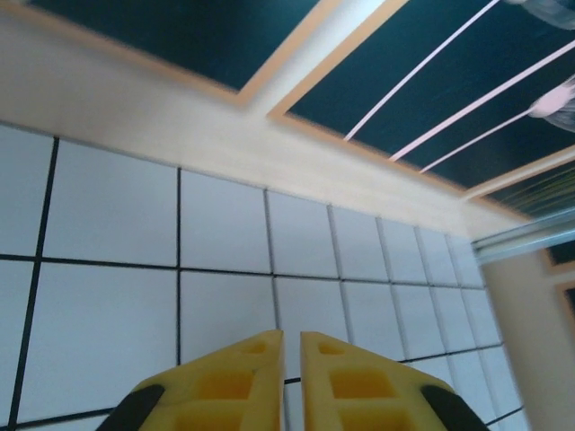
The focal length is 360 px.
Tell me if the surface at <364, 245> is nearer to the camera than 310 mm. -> No
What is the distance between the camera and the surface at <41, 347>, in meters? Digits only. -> 0.224
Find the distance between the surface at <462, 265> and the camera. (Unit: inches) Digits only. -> 25.1
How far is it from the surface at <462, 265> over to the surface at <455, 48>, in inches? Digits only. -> 19.3
